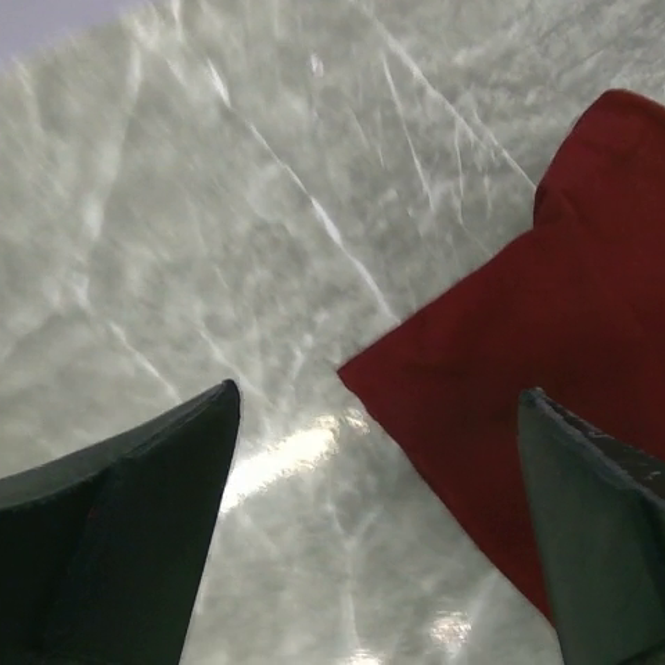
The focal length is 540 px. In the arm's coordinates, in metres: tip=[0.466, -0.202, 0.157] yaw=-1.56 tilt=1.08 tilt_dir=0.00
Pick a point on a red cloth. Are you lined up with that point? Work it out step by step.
Red cloth: at (664, 291)
Where the gripper would land if lowered straight down: (384, 422)
Error right in the picture ≈ 0.143 m
Error up in the picture ≈ 0.067 m
Picture right, in the arm's axes = (cos(yaw), sin(yaw)) = (cos(-1.56), sin(-1.56)) = (0.011, -1.000)
Picture up, in the arm's axes = (-sin(yaw), cos(yaw)) = (1.000, 0.011)
Move = error right * picture right + error up * picture up = 0.143 * (0.011, -1.000) + 0.067 * (1.000, 0.011) = (0.069, -0.142) m
Target = tip + move = (0.466, -0.202) + (0.069, -0.142) = (0.535, -0.344) m
Length of the move = sqrt(0.069^2 + (-0.142)^2) = 0.158 m
Lined up (within 0.02 m)? 0.158 >= 0.02, so no
